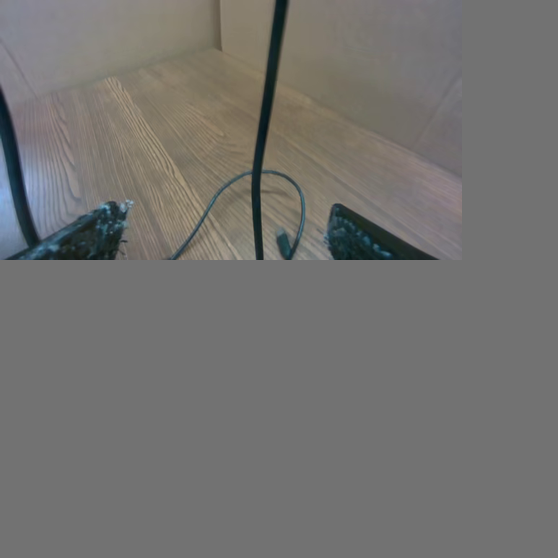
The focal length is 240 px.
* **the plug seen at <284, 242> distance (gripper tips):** 26 cm
